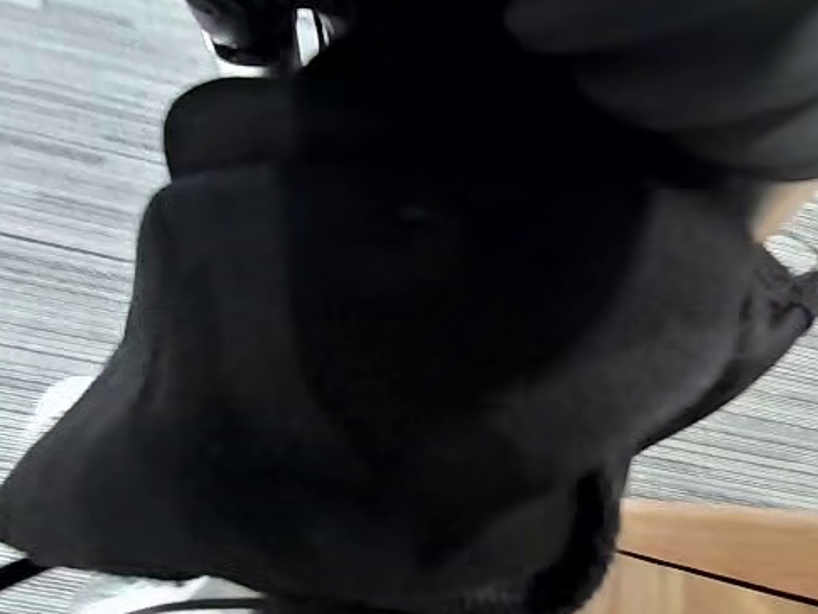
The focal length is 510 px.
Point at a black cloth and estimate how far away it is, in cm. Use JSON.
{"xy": [424, 302], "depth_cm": 6.5}
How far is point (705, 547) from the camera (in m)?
0.328
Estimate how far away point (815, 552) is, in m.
0.246
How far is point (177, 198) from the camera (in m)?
0.067
